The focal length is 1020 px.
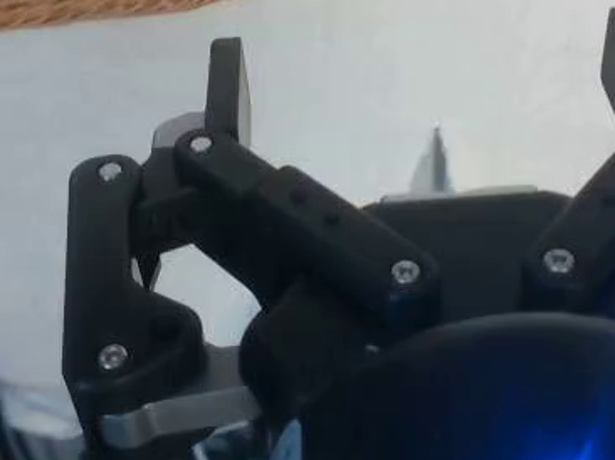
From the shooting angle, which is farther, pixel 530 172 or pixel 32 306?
pixel 32 306

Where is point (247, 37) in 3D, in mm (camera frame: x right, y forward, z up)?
(-38, 643, 122)

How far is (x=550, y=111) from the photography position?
69.2 centimetres

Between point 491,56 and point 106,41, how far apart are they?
247 mm

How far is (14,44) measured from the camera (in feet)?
2.117

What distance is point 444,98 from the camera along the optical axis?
682mm

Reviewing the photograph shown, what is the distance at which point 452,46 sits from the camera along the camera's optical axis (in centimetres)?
65.0

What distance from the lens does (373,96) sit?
68.0 cm

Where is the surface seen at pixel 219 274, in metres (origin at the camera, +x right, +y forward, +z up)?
(-0.070, 0.816, -0.036)

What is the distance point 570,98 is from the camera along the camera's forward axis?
68.3 cm

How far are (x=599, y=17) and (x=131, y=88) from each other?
303mm

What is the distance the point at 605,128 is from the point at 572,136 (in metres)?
0.023

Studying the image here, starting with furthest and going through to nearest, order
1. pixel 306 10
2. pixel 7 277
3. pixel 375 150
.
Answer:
pixel 7 277 > pixel 375 150 > pixel 306 10

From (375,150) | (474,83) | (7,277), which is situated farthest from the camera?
(7,277)

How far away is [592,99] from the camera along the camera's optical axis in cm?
68.4

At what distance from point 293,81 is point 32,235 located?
0.821 feet

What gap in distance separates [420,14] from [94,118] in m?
0.231

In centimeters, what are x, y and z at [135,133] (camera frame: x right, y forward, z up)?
(-11.9, 70.2, 6.7)

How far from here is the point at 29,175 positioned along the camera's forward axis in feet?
2.398

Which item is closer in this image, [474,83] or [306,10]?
[306,10]

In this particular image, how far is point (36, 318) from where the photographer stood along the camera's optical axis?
2.808 feet

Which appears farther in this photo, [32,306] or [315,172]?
[32,306]

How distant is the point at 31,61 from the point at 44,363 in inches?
13.42
